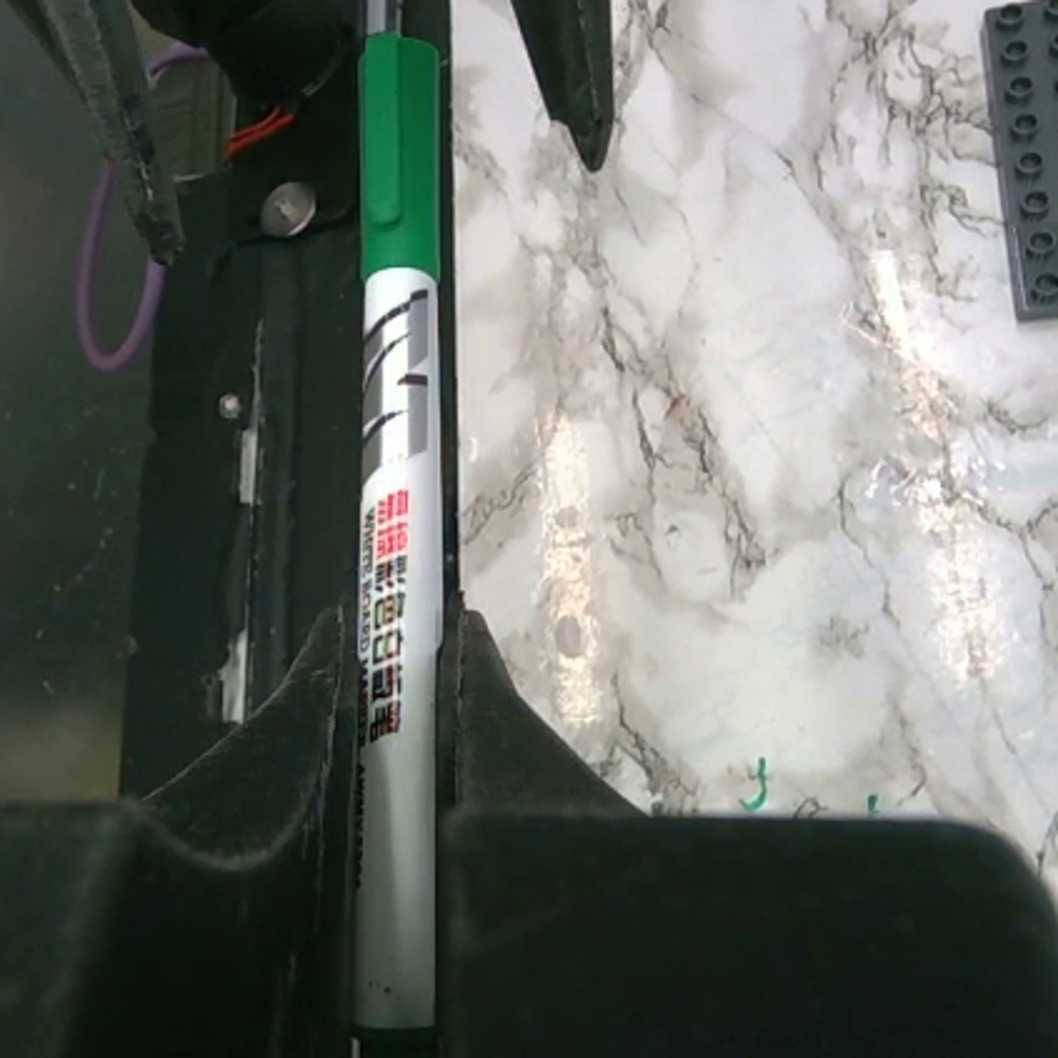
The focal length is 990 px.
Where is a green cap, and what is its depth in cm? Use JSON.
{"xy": [401, 71], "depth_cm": 14.0}
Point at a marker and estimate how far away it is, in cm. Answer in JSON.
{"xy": [401, 508], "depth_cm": 12.1}
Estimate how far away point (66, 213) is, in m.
0.542
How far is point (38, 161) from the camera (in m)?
0.564
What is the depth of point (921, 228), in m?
0.368
